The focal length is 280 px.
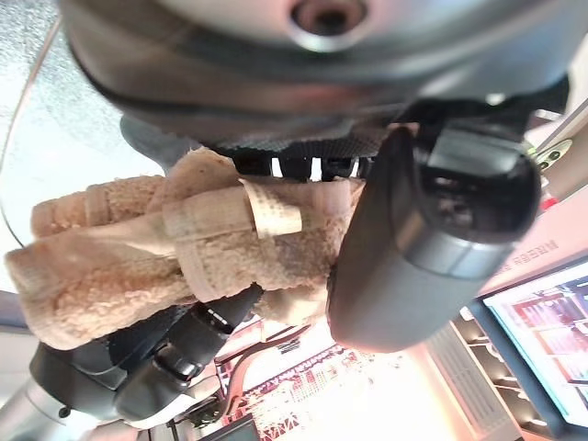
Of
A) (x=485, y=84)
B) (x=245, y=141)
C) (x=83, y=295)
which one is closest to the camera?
(x=485, y=84)

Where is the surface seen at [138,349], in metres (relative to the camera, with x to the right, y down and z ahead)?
(-0.119, 0.083, 0.196)

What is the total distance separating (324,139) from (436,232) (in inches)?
1.47

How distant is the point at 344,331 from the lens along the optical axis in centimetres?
9.7

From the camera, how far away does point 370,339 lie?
9.4 cm

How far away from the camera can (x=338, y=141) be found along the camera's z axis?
3.12 inches

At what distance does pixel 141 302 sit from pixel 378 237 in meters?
0.091

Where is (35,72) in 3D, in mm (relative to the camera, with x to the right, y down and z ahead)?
(-500, -293, 499)

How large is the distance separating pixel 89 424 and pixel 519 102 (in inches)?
11.25

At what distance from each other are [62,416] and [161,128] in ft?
0.749

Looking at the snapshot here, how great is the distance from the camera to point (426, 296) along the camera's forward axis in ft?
0.237

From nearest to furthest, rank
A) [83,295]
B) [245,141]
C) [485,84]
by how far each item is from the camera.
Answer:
[485,84] → [245,141] → [83,295]

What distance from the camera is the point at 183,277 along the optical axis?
10.2 cm

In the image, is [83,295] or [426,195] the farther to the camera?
[83,295]

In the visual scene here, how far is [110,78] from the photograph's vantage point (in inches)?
2.33

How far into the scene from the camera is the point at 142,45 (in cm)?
5.3

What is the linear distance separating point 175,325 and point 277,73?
159 mm

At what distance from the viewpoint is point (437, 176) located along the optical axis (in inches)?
2.48

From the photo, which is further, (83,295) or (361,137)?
(83,295)

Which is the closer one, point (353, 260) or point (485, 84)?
point (485, 84)

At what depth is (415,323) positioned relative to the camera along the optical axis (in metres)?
0.081

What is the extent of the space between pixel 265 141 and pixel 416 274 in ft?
0.168

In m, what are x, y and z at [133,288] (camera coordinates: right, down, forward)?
(-0.065, 0.021, 0.104)
